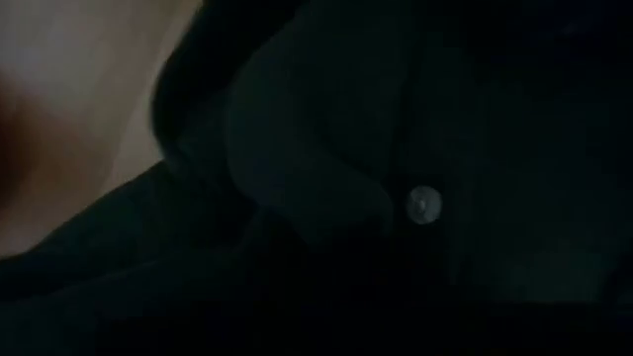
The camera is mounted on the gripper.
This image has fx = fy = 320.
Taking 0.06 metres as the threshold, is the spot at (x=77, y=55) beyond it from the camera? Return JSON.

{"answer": true}

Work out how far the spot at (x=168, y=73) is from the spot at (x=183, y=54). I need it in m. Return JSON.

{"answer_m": 0.010}

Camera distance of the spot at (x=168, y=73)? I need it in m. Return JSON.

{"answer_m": 0.134}

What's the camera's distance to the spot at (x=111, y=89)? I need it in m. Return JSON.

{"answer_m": 0.138}

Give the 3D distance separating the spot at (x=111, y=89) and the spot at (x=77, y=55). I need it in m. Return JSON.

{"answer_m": 0.019}

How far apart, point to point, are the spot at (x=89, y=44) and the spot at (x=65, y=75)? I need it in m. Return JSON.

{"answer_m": 0.017}

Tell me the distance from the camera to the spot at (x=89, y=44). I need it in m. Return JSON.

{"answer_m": 0.135}

